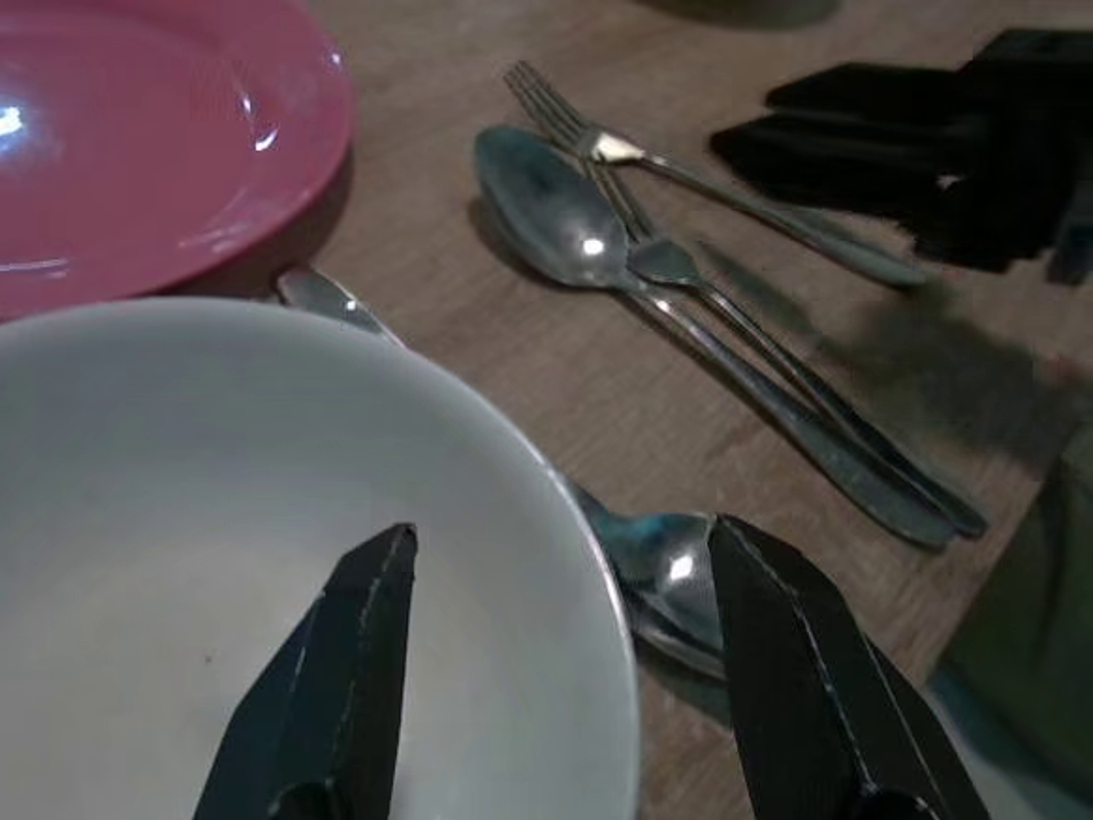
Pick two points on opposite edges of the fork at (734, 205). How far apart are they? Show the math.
Physical span ≈ 16.8 cm
Edge pixels: (507, 86), (882, 283)
Span in the image = √((882 - 507)² + (283 - 86)²) = 424 px
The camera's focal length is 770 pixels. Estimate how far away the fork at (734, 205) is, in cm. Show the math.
Distance = focal length · physical span / span in the image = 770 · 16.8 / 424 = 30.5 cm
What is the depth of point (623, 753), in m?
0.121
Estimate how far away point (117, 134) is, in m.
0.248
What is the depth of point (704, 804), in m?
0.173
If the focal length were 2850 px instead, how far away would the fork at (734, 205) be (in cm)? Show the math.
Distance = focal length · physical span / span in the image = 2850 · 16.8 / 424 = 112.9 cm
